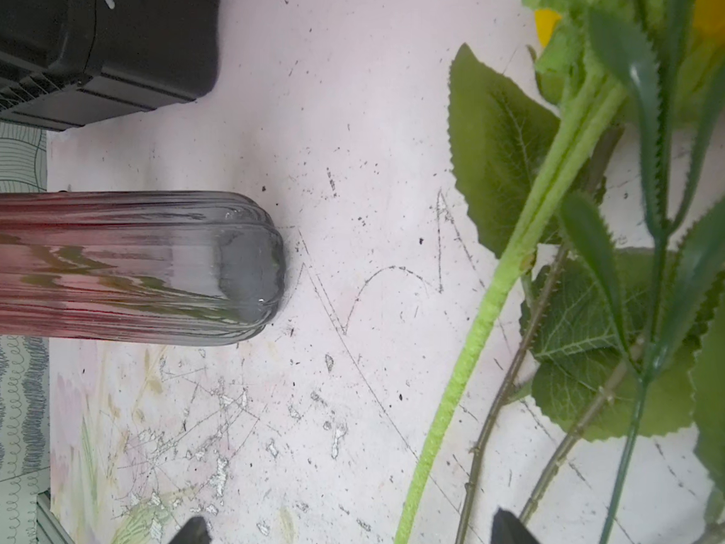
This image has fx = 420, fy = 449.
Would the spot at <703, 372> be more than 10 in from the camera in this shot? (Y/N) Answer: N
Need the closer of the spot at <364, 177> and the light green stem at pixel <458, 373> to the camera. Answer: light green stem at pixel <458, 373>
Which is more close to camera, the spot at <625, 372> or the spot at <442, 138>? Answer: spot at <625, 372>
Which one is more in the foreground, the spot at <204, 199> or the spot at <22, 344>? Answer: spot at <204, 199>
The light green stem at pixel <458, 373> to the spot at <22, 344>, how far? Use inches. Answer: 30.2
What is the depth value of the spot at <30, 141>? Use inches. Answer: 25.7
